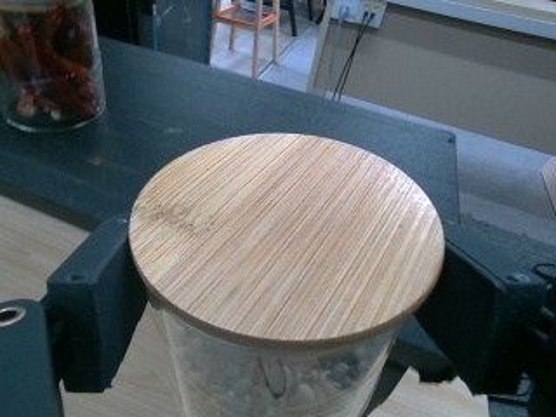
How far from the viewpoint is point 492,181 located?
5.886ft

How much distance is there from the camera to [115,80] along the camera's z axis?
26.0cm

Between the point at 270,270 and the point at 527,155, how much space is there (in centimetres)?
234.9

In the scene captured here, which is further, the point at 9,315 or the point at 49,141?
the point at 49,141

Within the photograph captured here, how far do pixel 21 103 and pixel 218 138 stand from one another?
10.9 cm

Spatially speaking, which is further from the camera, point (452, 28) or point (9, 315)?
point (452, 28)

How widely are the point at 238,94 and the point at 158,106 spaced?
0.194 feet

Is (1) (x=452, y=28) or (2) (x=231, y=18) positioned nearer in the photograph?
(1) (x=452, y=28)

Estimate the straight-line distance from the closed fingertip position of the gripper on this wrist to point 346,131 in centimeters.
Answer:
16.0

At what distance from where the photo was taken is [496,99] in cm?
130.6

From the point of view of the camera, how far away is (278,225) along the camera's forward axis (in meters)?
0.078

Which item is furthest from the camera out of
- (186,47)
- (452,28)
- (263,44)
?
(263,44)

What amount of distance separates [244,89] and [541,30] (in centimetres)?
121.9

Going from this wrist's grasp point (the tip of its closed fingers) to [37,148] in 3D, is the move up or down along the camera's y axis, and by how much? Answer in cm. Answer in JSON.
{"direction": "up", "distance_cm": 3.9}

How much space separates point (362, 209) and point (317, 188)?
0.44 inches

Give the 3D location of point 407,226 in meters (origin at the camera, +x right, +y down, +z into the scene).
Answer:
(0.026, 0.004, 0.080)

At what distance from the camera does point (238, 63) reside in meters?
2.396

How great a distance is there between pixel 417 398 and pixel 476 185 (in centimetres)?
162.9

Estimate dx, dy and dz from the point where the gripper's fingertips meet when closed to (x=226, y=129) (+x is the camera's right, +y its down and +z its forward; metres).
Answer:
(-0.030, -0.056, 0.120)

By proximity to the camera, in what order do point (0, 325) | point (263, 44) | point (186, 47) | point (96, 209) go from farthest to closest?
point (263, 44), point (186, 47), point (96, 209), point (0, 325)

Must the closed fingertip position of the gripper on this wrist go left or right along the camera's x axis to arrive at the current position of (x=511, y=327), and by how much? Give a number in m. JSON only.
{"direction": "right", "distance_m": 0.044}

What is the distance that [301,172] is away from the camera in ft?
0.303

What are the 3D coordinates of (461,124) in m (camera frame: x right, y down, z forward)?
(0.641, -0.298, 1.395)

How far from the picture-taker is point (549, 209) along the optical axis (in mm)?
1697

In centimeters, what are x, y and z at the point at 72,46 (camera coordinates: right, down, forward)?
(-11.0, -8.7, 19.1)

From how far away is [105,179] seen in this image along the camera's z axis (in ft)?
0.592

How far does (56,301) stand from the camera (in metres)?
0.063
